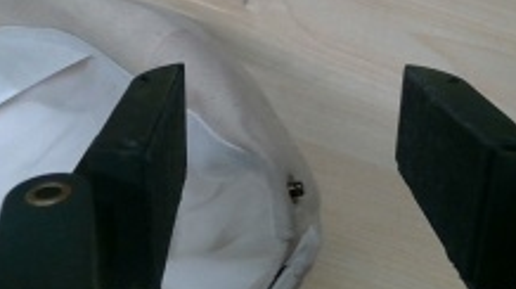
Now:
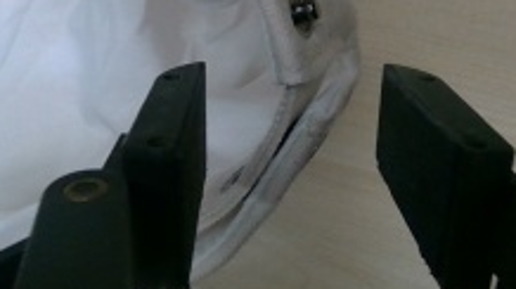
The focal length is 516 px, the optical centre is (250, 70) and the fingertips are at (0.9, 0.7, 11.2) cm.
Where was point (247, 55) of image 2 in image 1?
[221, 224]
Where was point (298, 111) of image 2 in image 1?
[284, 261]
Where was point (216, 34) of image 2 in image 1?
[196, 204]
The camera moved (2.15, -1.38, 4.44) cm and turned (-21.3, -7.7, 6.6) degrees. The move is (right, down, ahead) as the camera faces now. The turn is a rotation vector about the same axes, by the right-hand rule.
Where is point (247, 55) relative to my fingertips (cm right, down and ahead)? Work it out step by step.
Match in image 1: (221, 224)
Lens distortion: small
Without the rotation = (221, 224) rotated by (21.3, 7.7, -6.6) degrees = (297, 26)
Parallax in x = 297 - 247 = 50 px
Pixels from centre = 297 - 250 = 47 px
Depth = (focal length · move right - pixels from centre · move ahead) / parallax = (516 · 2.15 - 47 · 4.44) / 50 = (1109.4 - 208.68) / 50 = 900.72 / 50 = 18.0 cm
Right of the camera = (x - centre x) · depth / focal length = (247 - 250) · 18.0 / 516 = -0.1 cm
Down from the camera = (y - centre y) · depth / focal length = (55 - 70) · 18.0 / 516 = -0.5 cm
From the fingertips = (right, down, depth) - fingertips = (-0.1, -0.5, 18.0) - (0.9, 0.7, 11.2) = (-1.0, -1.2, 6.8) cm
Between the fingers? no
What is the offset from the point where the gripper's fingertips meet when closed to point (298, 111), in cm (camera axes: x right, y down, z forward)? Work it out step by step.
Match in image 1: (284, 261)
Lens distortion: small
Without the rotation = (284, 261) rotated by (21.3, 7.7, -6.6) degrees = (361, 54)
Parallax in x = 361 - 298 = 63 px
Pixels from centre = 361 - 250 = 111 px
Depth = (focal length · move right - pixels from centre · move ahead) / parallax = (516 · 2.15 - 111 · 4.44) / 63 = (1109.4 - 492.84) / 63 = 616.56 / 63 = 9.8 cm
Right of the camera = (x - centre x) · depth / focal length = (298 - 250) · 9.8 / 516 = 0.9 cm
Down from the camera = (y - centre y) · depth / focal length = (111 - 70) · 9.8 / 516 = 0.8 cm
From the fingertips = (right, down, depth) - fingertips = (0.9, 0.8, 9.8) - (0.9, 0.7, 11.2) = (0.0, 0.1, -1.4) cm
Between the fingers? yes
